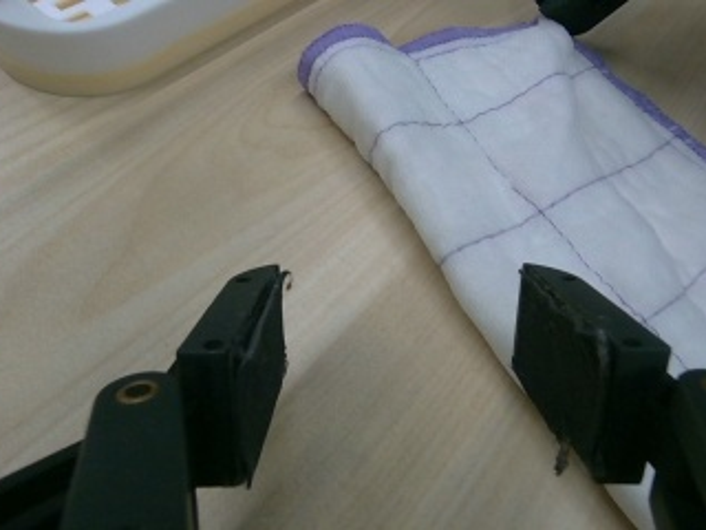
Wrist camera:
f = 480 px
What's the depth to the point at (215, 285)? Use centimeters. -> 13.8 centimeters
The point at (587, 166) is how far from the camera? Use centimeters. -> 17.5 centimeters
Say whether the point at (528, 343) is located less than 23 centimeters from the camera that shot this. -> yes
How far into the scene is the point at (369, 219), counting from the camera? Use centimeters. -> 15.7 centimeters
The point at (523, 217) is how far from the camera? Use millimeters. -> 157 millimeters
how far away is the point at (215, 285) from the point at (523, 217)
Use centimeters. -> 10.0 centimeters
